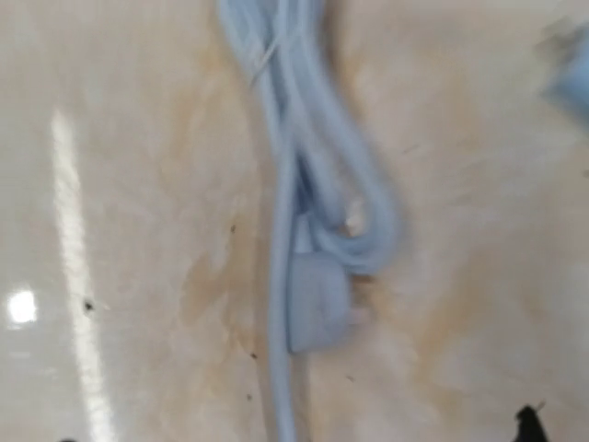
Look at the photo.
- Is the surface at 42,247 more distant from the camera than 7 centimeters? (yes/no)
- Yes
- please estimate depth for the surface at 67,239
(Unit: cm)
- 18.4 centimeters
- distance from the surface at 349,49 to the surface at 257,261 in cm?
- 10.4 centimeters
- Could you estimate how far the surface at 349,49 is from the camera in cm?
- 20.5 centimeters
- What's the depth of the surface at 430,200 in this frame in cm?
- 19.9 centimeters
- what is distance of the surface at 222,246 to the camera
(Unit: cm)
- 18.9 centimeters
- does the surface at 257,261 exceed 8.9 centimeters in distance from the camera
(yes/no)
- Yes
